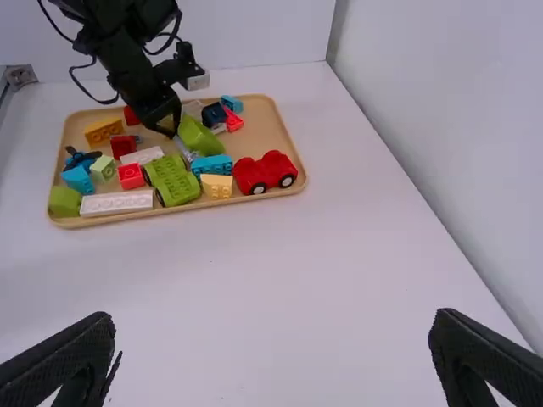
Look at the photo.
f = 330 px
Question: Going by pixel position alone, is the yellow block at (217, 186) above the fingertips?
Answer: Yep.

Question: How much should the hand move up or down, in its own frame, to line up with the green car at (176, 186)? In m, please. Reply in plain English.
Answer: The gripper's vertical error to the green car at (176, 186), expressed in its own frame, is 0.109 metres down.

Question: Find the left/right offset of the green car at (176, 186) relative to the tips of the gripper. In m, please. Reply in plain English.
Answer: With respect to the gripper tips, the lateral displacement of the green car at (176, 186) is 0.141 metres left.

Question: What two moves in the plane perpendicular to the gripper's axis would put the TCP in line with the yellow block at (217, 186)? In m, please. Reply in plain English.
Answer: The alignment correction needed for the yellow block at (217, 186) in the gripper's frame is 0.081 metres left and 0.109 metres down.

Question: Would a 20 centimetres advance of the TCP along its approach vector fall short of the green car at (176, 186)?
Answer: Yep.

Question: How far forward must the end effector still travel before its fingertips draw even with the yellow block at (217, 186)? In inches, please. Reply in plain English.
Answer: The axial distance from the jaws to the yellow block at (217, 186) is 14.7 inches.

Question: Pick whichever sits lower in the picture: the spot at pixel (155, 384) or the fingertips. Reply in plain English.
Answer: The spot at pixel (155, 384) is lower in the picture.

